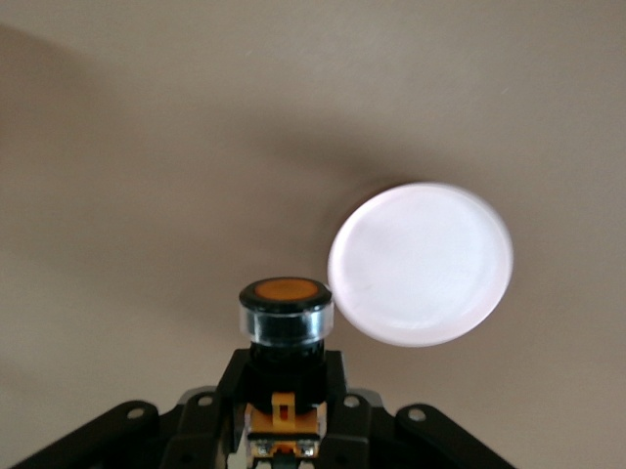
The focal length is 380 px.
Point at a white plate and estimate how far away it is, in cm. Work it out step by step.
Position in the image: (421, 259)
Edge pixels: (357, 327), (484, 200)
Size in pixels = √((484 − 357)² + (327 − 200)²) = 180 px
True size ≈ 19.3 cm
Depth = focal length × true size ÷ size in pixels = 380 × 19.3 ÷ 180 = 40.7 cm
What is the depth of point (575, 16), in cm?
31.7
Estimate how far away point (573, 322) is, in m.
0.413
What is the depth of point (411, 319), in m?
0.429
